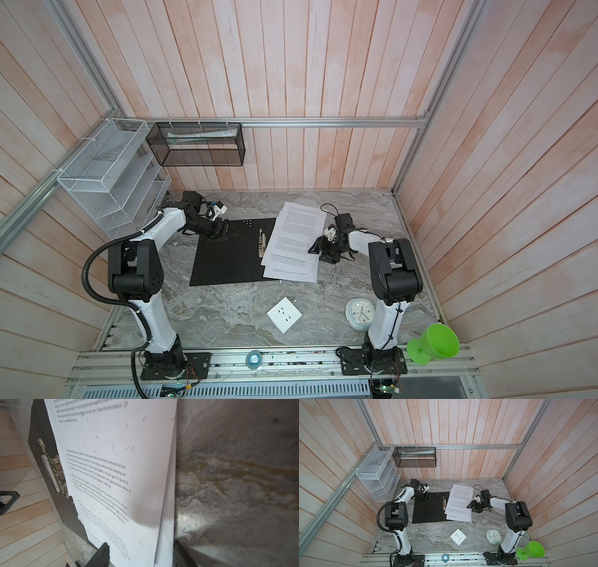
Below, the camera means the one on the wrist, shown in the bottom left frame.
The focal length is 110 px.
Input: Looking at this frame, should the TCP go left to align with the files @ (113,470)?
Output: Yes.
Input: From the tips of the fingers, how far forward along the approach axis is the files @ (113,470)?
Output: 4.1 centimeters.
